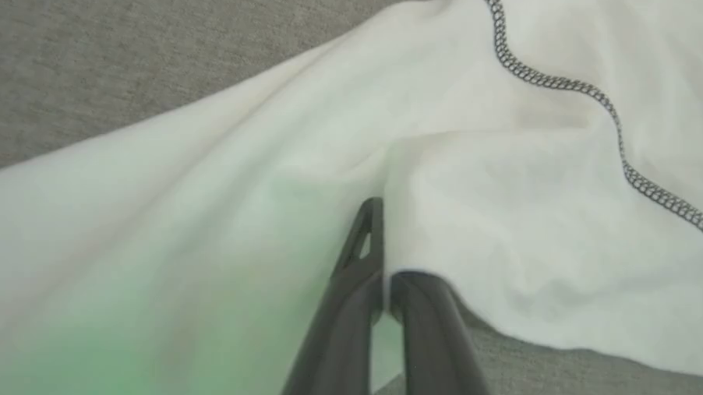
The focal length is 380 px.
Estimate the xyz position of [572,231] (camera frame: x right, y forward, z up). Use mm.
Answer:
(86, 145, -13)

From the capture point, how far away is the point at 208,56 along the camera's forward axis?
126 millimetres

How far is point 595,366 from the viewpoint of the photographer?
4.93 inches

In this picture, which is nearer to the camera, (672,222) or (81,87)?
(81,87)

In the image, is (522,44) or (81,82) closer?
(81,82)

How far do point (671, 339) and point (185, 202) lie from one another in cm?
19.4

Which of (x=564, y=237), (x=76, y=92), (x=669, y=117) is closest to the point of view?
(x=76, y=92)

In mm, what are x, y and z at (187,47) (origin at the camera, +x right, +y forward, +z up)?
(-53, 125, 49)

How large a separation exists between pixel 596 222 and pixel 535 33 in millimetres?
86

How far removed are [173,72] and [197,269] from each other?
62 millimetres

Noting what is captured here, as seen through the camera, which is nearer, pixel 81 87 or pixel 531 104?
pixel 81 87

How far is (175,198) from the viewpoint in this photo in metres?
0.108

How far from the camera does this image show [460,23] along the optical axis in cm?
14.4

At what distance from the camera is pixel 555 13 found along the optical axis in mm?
168

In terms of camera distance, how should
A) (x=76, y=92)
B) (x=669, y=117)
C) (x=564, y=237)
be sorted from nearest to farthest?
(x=76, y=92) < (x=564, y=237) < (x=669, y=117)

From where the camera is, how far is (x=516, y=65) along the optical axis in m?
0.155

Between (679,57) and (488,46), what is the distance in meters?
0.125

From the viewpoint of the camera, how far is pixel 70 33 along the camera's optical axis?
4.68 inches

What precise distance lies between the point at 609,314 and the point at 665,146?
0.088m

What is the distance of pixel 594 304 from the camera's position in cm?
14.1

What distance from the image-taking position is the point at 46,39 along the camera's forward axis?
117 mm

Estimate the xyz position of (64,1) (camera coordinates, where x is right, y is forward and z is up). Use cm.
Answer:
(-9.2, 12.1, 6.3)

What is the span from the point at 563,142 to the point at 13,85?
0.594ft
